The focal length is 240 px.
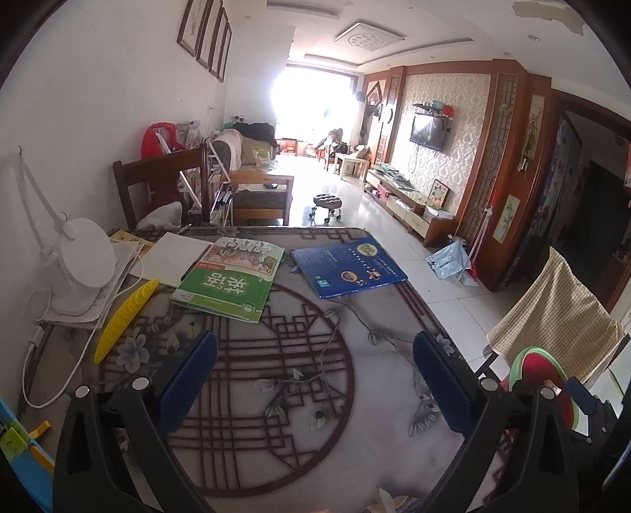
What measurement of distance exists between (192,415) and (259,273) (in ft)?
1.064

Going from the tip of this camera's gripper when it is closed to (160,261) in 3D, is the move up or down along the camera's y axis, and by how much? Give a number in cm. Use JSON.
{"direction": "up", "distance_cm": 4.6}

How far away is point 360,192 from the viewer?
385.2 centimetres

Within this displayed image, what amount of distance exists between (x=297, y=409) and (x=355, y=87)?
19.164ft

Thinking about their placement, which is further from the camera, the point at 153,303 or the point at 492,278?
the point at 492,278

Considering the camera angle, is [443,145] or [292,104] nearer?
[443,145]

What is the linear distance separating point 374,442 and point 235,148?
2.383 m

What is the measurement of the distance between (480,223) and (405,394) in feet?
7.872

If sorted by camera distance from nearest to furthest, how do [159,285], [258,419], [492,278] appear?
[258,419]
[159,285]
[492,278]

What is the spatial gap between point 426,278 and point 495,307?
767mm

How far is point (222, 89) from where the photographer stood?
232.8cm

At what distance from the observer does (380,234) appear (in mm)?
2628

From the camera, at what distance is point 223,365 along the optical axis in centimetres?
33.2

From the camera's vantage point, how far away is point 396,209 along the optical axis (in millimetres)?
3004

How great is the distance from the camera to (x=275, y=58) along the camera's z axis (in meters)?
2.458

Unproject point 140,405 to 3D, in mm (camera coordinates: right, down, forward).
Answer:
(-55, 43, 51)

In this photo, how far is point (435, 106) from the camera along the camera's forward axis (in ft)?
7.535

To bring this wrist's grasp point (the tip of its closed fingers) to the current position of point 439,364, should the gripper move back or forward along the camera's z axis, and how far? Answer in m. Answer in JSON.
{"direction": "back", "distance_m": 0.048}

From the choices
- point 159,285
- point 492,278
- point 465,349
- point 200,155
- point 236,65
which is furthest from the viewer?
point 236,65

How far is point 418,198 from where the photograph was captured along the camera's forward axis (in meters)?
2.780

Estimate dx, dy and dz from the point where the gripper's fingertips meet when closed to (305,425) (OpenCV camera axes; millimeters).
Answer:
(-14, 179, 146)

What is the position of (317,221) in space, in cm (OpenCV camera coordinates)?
(1.6, -48.2, 262.8)

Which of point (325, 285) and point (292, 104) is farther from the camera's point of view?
point (292, 104)

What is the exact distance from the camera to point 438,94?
235.1cm

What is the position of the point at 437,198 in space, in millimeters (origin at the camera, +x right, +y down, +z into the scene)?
(1520, -841, 2679)

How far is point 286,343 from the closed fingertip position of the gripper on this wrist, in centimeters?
27.9

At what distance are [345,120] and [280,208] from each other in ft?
12.325
